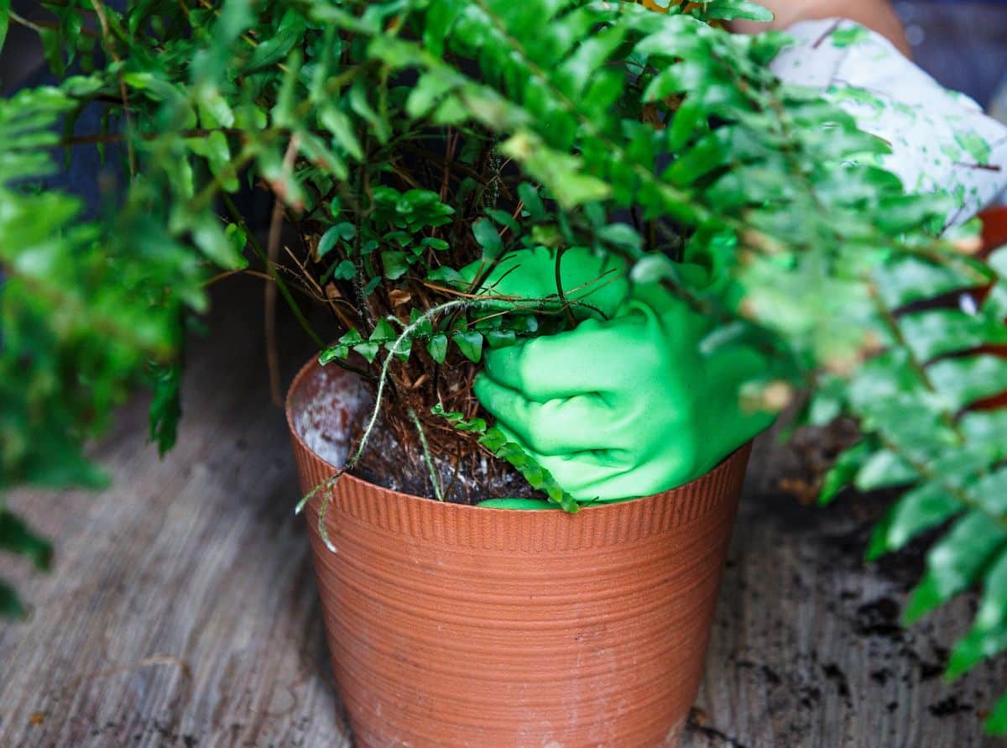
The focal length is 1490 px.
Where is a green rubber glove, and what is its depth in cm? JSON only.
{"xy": [623, 395], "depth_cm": 58.9}
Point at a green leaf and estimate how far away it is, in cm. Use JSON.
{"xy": [165, 405], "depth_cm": 61.4}
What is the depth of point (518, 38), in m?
0.503
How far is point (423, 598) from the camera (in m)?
0.629
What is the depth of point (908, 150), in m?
0.694
